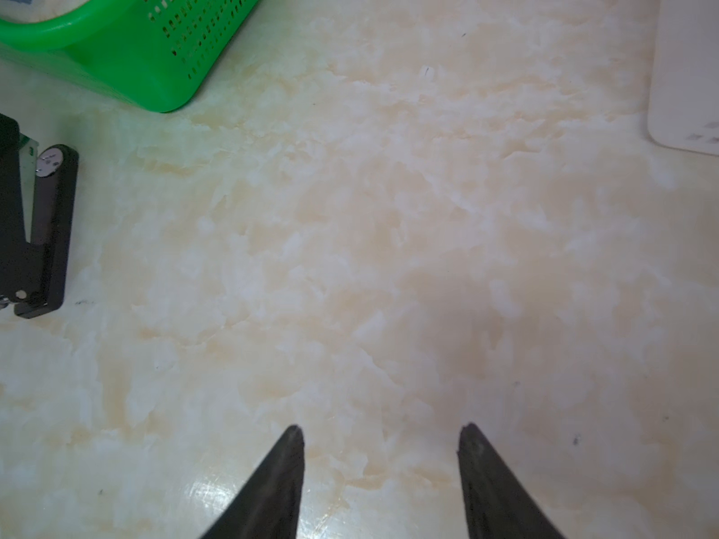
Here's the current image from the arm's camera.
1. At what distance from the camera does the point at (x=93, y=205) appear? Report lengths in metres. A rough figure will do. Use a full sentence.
The point at (x=93, y=205) appears at a camera distance of 0.28 metres.
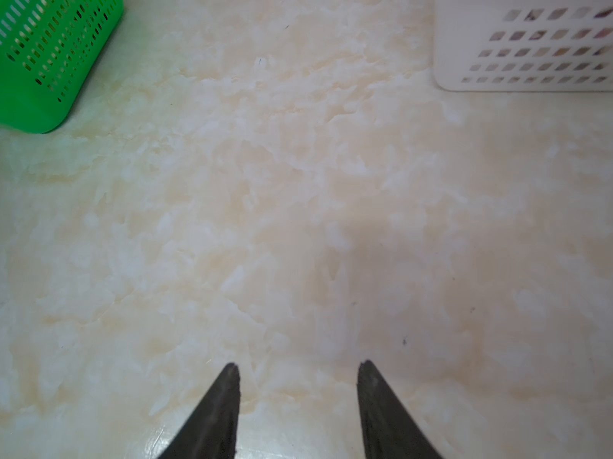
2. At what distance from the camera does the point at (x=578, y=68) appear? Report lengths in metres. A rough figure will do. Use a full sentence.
The point at (x=578, y=68) appears at a camera distance of 0.18 metres.
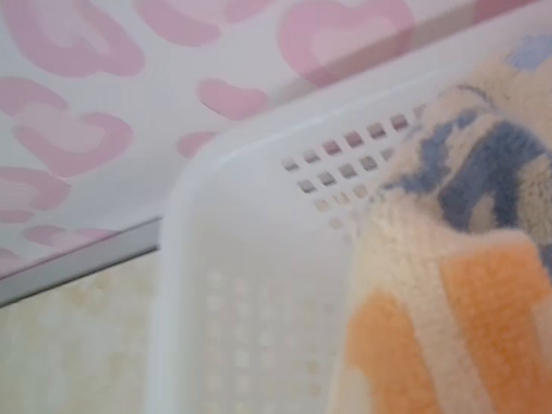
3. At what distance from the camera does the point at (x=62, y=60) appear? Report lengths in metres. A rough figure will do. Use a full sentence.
The point at (x=62, y=60) appears at a camera distance of 0.31 metres.
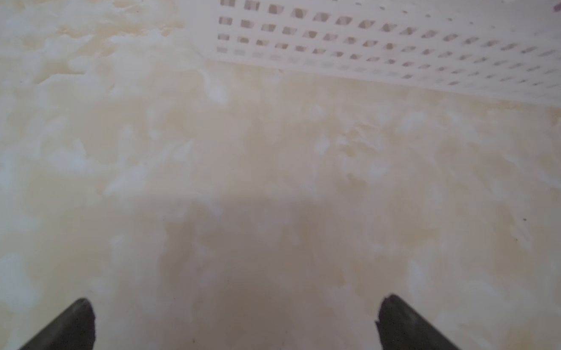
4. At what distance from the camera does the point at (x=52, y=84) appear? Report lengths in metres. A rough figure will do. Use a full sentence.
The point at (x=52, y=84) appears at a camera distance of 0.14 metres.
